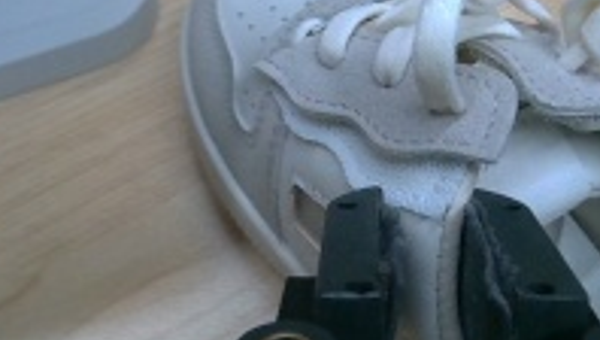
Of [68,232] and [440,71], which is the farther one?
[68,232]

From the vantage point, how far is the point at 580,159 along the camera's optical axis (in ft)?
0.343

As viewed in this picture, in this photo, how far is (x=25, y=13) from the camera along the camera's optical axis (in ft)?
0.606

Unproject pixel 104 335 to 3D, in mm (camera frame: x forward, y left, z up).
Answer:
(155, 45, -39)

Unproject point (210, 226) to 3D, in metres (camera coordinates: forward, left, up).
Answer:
(0.168, 0.022, -0.014)

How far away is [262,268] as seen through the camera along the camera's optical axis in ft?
0.536

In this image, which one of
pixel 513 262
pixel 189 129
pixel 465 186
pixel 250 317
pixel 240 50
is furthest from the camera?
pixel 189 129

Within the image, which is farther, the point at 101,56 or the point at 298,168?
the point at 101,56

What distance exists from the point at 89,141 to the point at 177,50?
0.119ft

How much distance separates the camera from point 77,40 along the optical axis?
18.1 centimetres

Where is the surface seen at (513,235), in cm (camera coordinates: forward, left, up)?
(8.5, -2.8, -0.9)

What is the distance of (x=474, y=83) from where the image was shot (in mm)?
111

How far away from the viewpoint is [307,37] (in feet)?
0.427

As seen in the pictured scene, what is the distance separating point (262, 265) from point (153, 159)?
0.041 meters

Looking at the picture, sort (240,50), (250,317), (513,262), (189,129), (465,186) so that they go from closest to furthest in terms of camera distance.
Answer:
(513,262)
(465,186)
(240,50)
(250,317)
(189,129)

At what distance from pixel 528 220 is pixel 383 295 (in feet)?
0.086

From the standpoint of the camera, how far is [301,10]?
14.0cm

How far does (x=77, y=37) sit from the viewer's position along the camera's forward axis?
181mm

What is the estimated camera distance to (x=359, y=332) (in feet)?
0.249

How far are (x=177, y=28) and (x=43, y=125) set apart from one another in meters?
0.046

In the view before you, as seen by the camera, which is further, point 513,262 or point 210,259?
point 210,259

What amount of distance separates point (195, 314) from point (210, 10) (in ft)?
0.230
